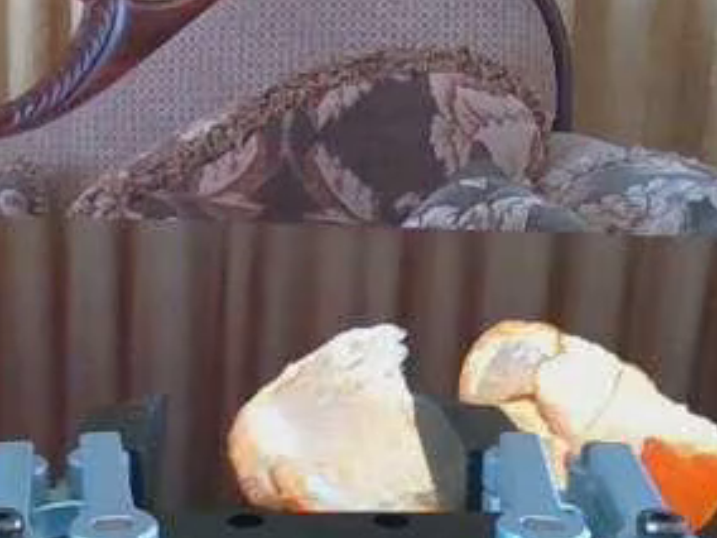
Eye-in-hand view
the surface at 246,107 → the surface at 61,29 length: 0.86 metres
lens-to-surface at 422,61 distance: 1.39 metres
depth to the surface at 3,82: 2.07 metres
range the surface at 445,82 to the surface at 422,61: 0.04 metres
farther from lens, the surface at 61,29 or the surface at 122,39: the surface at 61,29
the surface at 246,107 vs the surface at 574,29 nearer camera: the surface at 246,107
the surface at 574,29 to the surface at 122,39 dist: 1.06 metres
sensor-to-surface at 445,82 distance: 1.38 metres
